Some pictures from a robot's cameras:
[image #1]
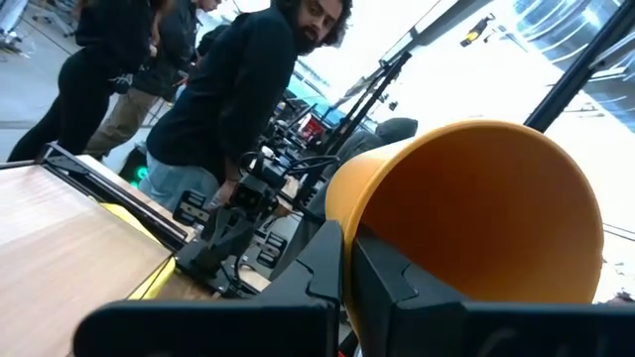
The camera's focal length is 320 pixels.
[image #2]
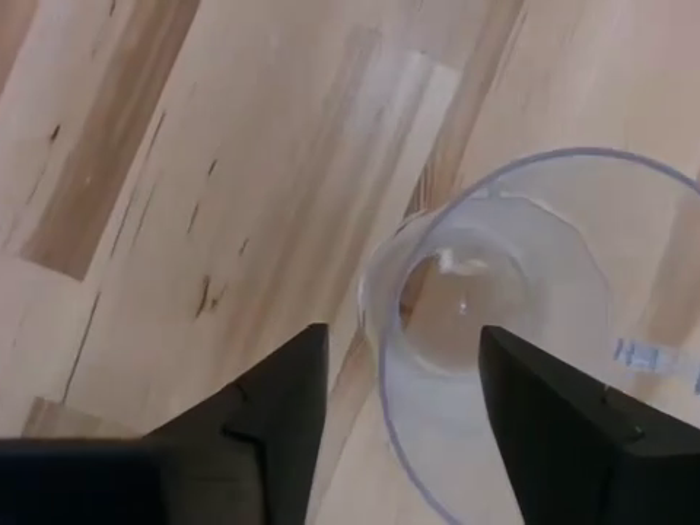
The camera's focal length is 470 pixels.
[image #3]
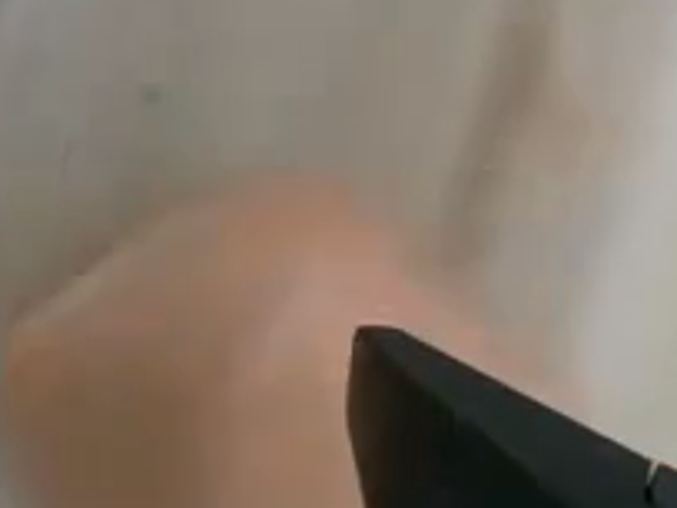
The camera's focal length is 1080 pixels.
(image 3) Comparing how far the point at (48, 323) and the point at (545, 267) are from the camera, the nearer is the point at (48, 323).
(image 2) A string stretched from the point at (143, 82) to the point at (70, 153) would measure 3.1 cm.
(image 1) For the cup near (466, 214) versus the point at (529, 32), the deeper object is the point at (529, 32).
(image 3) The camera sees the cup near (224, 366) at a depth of 18.5 cm.
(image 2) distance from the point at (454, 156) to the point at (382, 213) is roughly 3.1 cm
